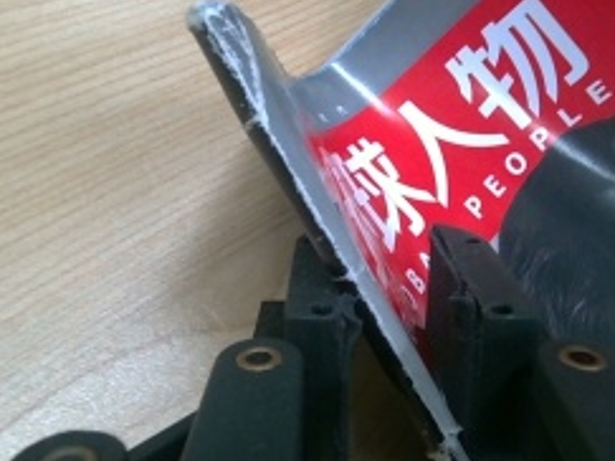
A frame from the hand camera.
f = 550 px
Pixel (527, 130) appears at a camera distance of 15.2cm.
Looking through the camera, pixel (6, 406) is about 10.5cm away.
The distance separating pixel (158, 74) and pixel (588, 244) is roughly 12.3cm.
A straight line from pixel (120, 315) to pixel (601, 100) would be 13.8cm long.
In this photo, of pixel (388, 127) and pixel (120, 315), the more distant one is pixel (388, 127).
Seen from the camera, pixel (158, 74) lies at a depth of 14.7cm.
Pixel (6, 406) and pixel (388, 127) sit about 10.6cm from each other.
